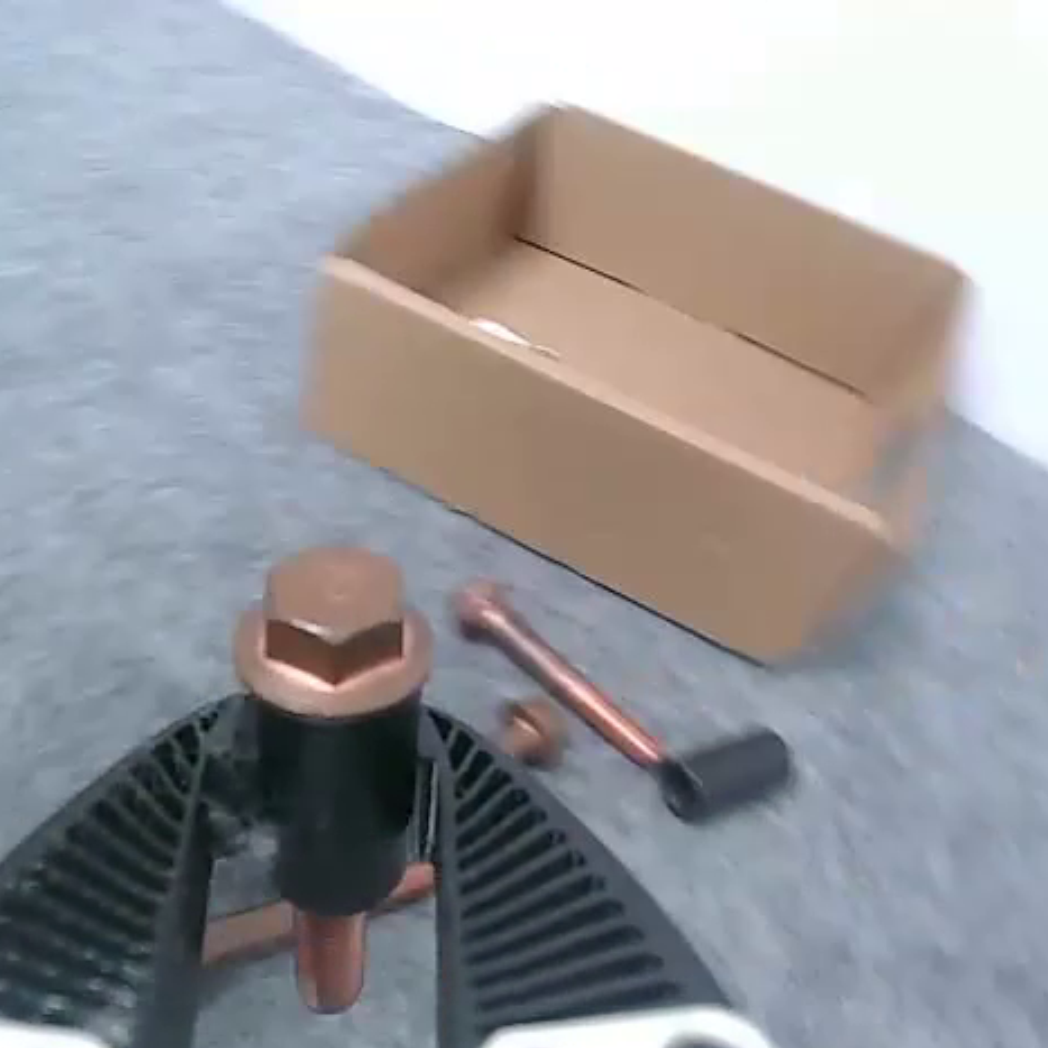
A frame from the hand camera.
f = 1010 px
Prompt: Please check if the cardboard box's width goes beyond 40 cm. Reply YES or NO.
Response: NO

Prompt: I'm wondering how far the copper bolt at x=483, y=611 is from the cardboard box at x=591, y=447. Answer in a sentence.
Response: The distance from the cardboard box at x=591, y=447 to the copper bolt at x=483, y=611 is 5.9 cm.

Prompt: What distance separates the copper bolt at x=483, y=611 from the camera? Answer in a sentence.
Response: The copper bolt at x=483, y=611 is at a depth of 30.1 cm.

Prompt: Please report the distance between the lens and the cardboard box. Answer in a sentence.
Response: The camera sees the cardboard box at a depth of 30.2 cm.

